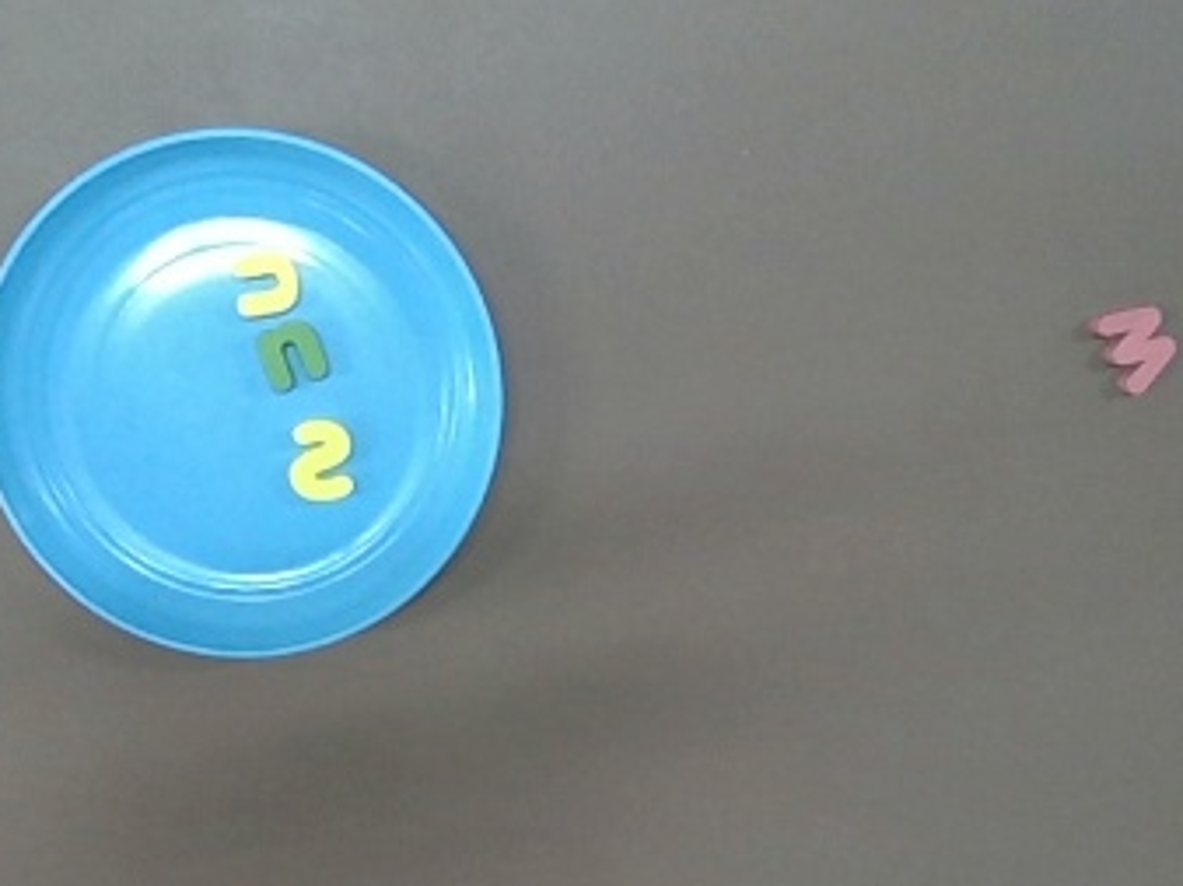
[request] Determine whether the blue plate seen at (x=239, y=355) is wider than 31 cm. Write 1 for yes and 0 for no.
[reply] 0
